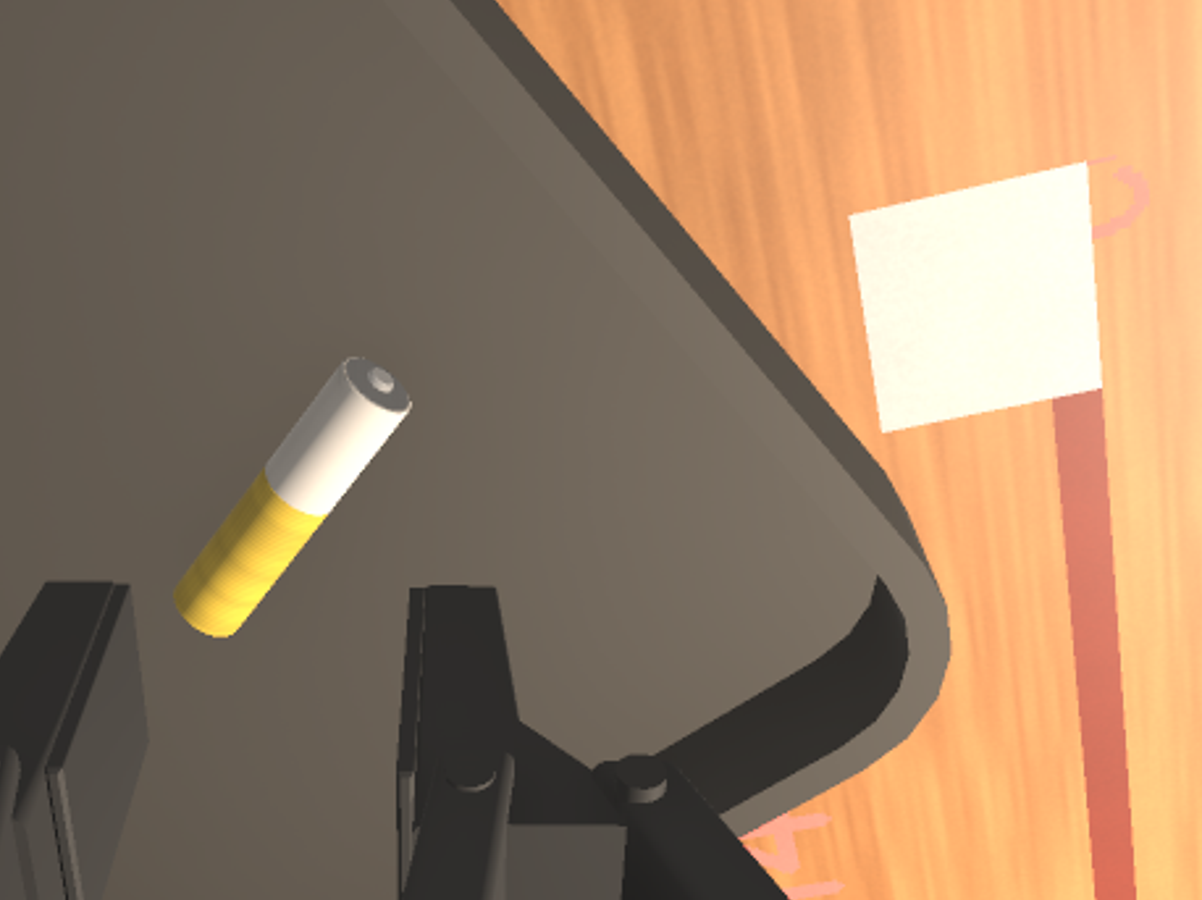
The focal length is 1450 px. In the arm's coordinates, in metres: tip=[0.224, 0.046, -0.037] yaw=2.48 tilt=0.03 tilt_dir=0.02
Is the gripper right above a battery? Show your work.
Battery: pixel (292, 497)
Where the gripper would land: (309, 517)
Error right in the image ≈ -0.002 m
Error up in the image ≈ 0.004 m
Image right, in the arm's axes = (cos(yaw), sin(yaw)) = (cos(2.48), sin(2.48)) = (-0.789, 0.614)
Image up, in the arm's axes = (-sin(yaw), cos(yaw)) = (-0.614, -0.789)
Move = error right · image right + error up · image up = -0.002 · (-0.789, 0.614) + 0.004 · (-0.614, -0.789) = (-0.001, -0.004) m
Target = tip + move = (0.224, 0.046) + (-0.001, -0.004) = (0.223, 0.042) m
Distance to move = √((-0.001)² + (-0.004)²) = 0.004 m
Lined up (within 0.02 m)? 0.004 < 0.02, so yes
